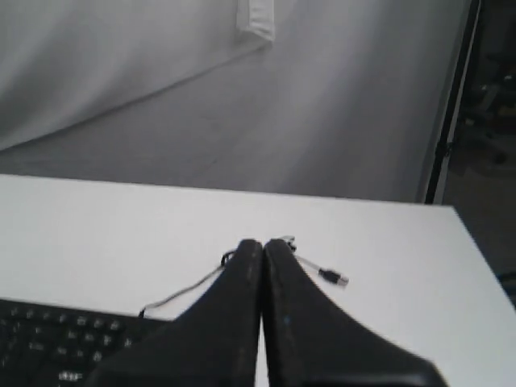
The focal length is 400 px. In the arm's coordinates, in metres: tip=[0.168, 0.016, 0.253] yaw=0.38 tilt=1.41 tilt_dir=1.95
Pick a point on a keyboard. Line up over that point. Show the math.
Keyboard: pixel (52, 346)
Spot straight below the gripper: below the image
Gap right in the image: about -0.207 m
Gap up in the image: about 0.189 m
Image right, in the arm's axes = (cos(yaw), sin(yaw)) = (cos(0.38), sin(0.38)) = (0.929, 0.371)
Image up, in the arm's axes = (-sin(yaw), cos(yaw)) = (-0.371, 0.929)
Move = gap right * image right + gap up * image up = -0.207 * (0.929, 0.371) + 0.189 * (-0.371, 0.929) = (-0.262, 0.099) m
Goal = tip + move = (0.168, 0.016) + (-0.262, 0.099) = (-0.094, 0.115) m
Distance to move = sqrt((-0.262)^2 + 0.099^2) = 0.280 m
Lined up to begin with (within 0.02 m)? 0.280 >= 0.02, so no
